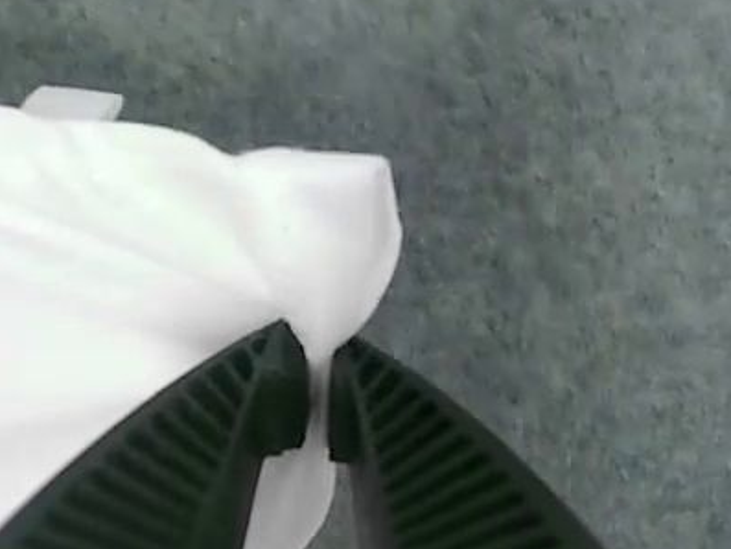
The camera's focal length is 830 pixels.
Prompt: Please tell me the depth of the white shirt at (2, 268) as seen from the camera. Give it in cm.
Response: 16.1 cm

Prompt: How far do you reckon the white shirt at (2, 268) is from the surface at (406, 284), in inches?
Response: 5.7 in

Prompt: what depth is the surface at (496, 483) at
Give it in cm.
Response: 9.9 cm

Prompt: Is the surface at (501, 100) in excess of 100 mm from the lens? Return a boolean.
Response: true

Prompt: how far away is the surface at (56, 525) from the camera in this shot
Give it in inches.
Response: 3.5 in

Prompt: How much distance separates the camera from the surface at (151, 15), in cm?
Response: 26.2 cm

